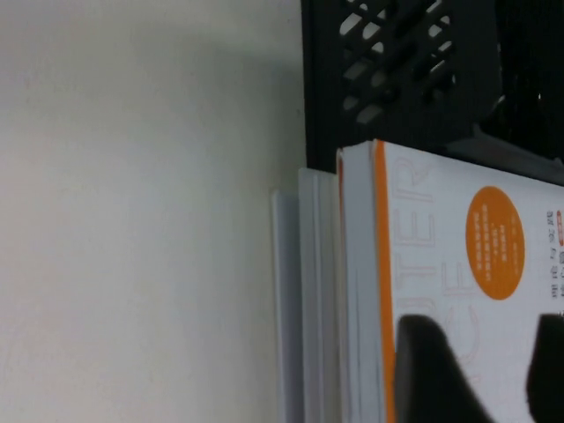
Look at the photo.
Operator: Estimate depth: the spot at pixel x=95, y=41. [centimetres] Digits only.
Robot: 22.0
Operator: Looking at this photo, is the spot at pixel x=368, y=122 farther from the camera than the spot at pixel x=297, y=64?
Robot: no
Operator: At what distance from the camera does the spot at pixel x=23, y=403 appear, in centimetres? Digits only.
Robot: 18.1
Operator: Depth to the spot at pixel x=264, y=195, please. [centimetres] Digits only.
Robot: 26.7
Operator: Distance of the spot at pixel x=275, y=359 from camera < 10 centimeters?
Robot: no
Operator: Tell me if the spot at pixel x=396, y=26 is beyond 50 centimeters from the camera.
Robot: no
